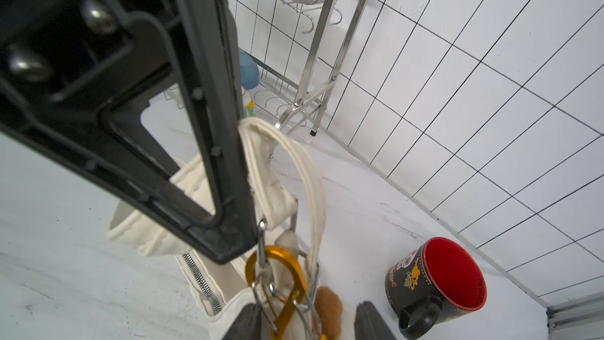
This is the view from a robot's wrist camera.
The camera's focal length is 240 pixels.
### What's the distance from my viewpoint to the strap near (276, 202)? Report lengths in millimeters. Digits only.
86

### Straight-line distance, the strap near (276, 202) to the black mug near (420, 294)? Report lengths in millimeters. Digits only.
361

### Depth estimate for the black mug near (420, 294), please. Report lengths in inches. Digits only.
14

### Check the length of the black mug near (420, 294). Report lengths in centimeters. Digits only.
15

